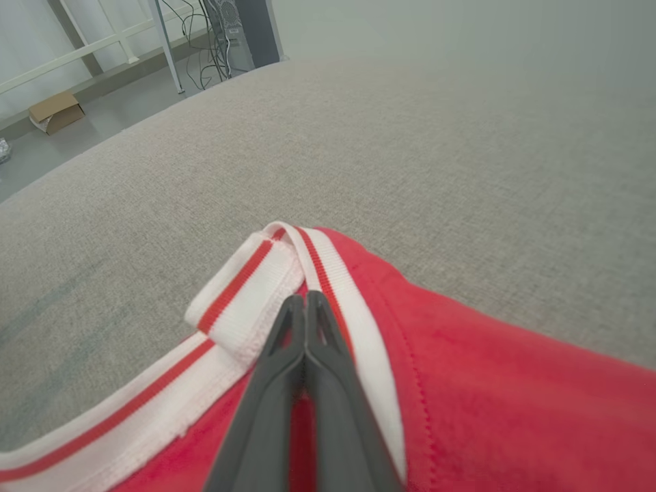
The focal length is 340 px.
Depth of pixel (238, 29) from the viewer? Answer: Pixel (238, 29) is at a depth of 1.360 m.
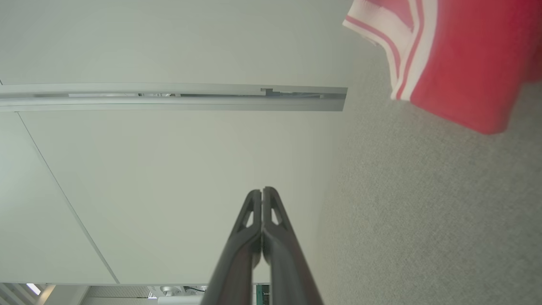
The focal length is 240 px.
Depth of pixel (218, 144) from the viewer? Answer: Pixel (218, 144) is at a depth of 0.773 m.
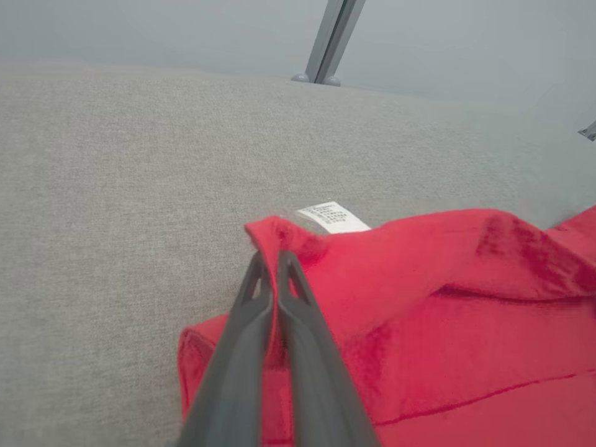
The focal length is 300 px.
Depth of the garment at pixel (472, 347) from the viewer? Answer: The garment at pixel (472, 347) is at a depth of 0.178 m.
